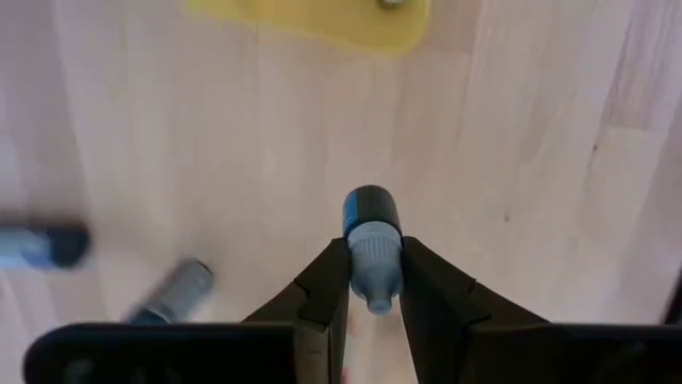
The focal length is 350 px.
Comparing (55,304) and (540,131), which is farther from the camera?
(55,304)

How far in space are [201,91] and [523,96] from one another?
0.229 m

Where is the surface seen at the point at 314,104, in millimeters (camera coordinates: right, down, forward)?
(-21, -66, 248)

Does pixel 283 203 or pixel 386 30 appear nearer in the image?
pixel 386 30

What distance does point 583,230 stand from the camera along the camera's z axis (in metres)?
0.266

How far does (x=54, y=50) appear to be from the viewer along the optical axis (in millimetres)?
244

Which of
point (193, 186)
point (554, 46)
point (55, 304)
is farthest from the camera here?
point (55, 304)

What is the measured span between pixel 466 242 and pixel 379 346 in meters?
0.119

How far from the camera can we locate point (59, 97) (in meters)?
0.254

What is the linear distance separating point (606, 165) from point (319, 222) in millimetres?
219

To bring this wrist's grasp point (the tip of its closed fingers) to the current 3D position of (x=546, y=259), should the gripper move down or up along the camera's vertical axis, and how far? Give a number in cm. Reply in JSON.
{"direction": "down", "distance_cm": 3.2}

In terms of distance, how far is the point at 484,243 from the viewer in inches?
10.70

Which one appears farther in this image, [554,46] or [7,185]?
[7,185]

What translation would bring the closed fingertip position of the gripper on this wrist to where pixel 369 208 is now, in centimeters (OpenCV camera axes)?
(-0.2, -1.5, 0.3)

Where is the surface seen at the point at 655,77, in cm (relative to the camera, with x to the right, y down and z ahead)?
(21.4, -8.1, 23.4)

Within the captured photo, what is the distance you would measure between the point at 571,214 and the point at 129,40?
35.0 cm

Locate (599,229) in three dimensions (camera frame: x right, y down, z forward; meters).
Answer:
(0.198, 0.026, 0.265)

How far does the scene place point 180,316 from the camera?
233mm

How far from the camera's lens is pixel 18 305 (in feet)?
1.010

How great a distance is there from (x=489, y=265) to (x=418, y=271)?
0.222 m

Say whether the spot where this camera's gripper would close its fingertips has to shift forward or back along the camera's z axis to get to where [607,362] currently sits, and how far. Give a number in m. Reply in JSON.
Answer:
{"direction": "back", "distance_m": 0.074}

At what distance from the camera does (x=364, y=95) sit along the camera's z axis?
24.5 centimetres

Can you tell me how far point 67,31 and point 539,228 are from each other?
37.6 centimetres

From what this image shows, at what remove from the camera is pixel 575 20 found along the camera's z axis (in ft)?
0.743

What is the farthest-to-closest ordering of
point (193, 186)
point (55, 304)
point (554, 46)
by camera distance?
point (55, 304) → point (193, 186) → point (554, 46)

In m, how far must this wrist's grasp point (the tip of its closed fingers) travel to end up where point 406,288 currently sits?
0.022

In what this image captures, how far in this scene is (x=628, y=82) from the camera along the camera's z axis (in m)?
0.236
